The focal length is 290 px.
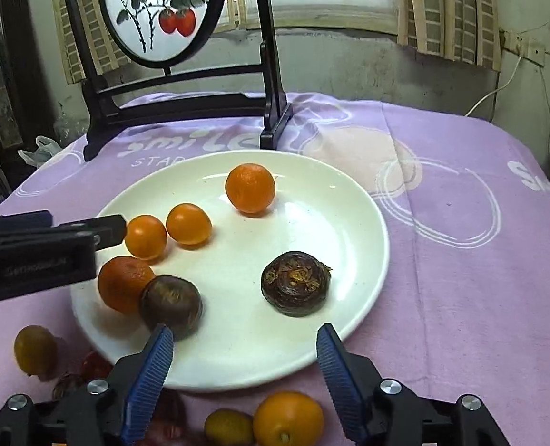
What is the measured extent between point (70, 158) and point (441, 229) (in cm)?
60.1

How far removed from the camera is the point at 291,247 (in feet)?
0.786

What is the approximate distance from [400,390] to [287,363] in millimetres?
78

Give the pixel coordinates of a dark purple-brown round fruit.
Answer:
(171,307)

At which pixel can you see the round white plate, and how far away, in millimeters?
(358, 264), 208 millimeters

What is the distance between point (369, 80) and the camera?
90.3 cm

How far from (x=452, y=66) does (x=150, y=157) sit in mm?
979

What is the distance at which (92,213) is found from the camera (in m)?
0.309

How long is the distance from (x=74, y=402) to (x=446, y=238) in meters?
0.281

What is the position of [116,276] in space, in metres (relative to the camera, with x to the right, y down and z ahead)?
(-0.109, 0.035, 0.178)

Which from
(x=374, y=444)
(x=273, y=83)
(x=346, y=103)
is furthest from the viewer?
(x=346, y=103)

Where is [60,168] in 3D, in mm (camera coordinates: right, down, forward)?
(-389, -114, 428)

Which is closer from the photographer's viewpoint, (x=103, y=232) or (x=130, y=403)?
(x=130, y=403)

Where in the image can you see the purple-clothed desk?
[482, 312]

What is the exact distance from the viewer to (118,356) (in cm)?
14.0

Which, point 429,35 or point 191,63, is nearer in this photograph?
point 429,35

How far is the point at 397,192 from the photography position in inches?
11.19

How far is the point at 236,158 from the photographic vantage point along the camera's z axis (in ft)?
1.038

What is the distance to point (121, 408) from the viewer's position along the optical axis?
0.198 ft

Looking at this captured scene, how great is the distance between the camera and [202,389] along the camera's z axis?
0.412 feet
